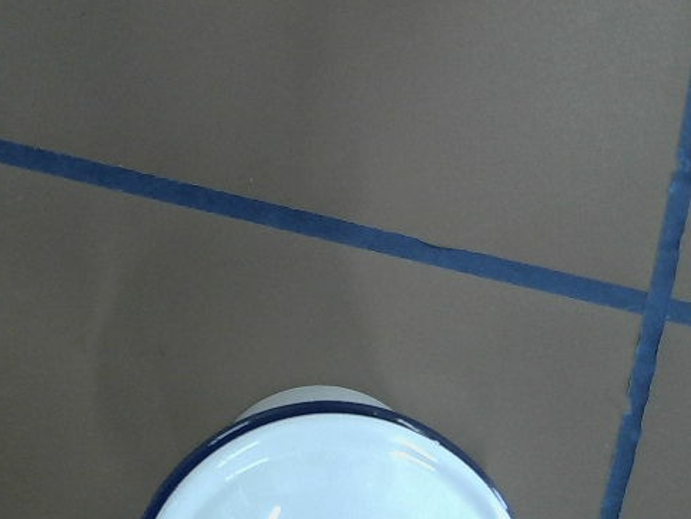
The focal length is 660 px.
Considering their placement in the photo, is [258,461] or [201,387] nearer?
[258,461]

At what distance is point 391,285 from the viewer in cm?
28.1

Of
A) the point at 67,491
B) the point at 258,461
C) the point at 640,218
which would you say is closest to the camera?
the point at 258,461

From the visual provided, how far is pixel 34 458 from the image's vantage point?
0.266 metres

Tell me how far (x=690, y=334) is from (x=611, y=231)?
2.14 inches

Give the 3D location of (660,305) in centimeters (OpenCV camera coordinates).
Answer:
(13.3, 2.0, 28.7)

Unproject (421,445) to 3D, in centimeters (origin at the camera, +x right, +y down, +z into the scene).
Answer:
(1.9, 4.8, 16.8)

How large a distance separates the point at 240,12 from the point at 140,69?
0.160 feet

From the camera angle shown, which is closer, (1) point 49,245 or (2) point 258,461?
(2) point 258,461

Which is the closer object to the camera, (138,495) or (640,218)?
(138,495)

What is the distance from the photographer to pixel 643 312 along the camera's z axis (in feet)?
0.941

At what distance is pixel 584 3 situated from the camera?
0.294 metres

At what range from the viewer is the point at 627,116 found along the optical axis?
0.958ft

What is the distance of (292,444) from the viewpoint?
165mm

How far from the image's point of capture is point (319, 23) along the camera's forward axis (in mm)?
287

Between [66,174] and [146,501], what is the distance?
142mm

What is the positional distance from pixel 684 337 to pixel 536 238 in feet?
0.246

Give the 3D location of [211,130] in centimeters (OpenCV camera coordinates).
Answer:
(-5.7, -5.5, 28.0)

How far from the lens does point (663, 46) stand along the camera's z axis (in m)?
0.295

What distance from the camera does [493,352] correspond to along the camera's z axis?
282mm

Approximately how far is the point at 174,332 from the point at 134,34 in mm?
128

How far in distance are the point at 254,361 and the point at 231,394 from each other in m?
0.017

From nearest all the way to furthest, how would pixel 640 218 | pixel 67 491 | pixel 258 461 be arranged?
pixel 258 461 → pixel 67 491 → pixel 640 218
